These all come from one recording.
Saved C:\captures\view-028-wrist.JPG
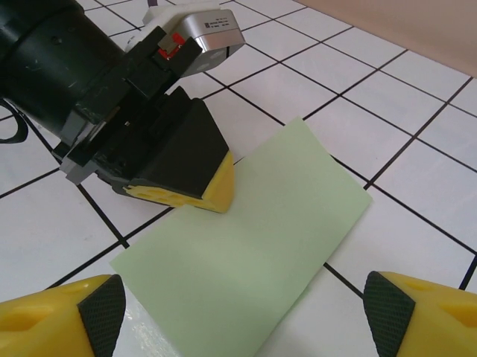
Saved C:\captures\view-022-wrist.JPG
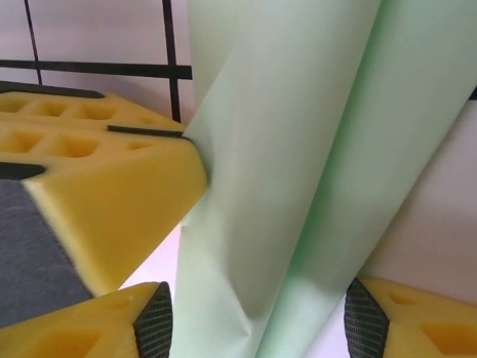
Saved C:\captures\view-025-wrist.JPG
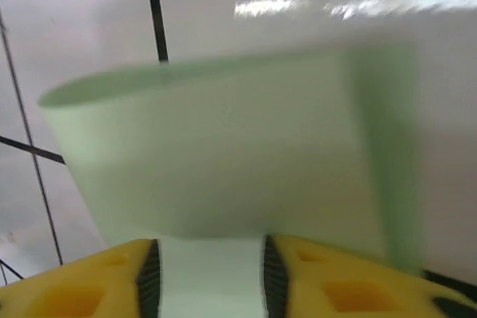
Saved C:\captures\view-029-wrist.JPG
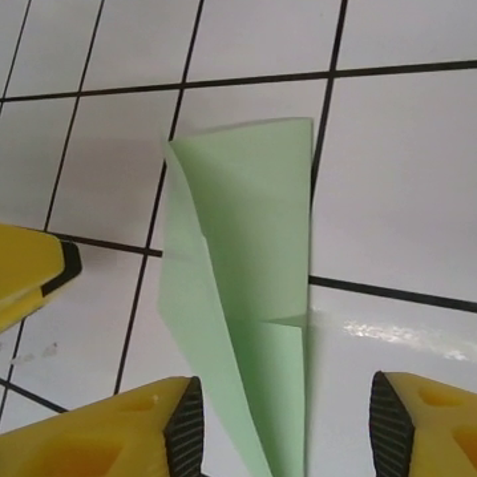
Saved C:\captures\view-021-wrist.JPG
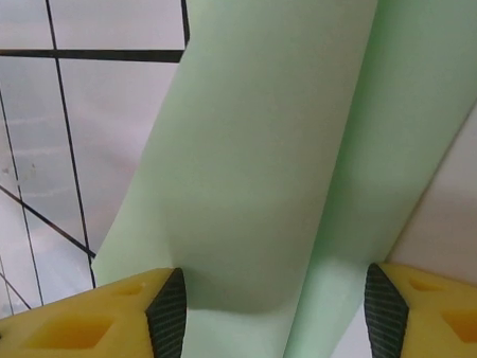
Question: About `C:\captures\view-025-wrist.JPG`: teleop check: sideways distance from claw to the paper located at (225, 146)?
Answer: 3mm right

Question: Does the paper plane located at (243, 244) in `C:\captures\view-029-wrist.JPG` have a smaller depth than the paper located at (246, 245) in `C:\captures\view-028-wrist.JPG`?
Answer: nope

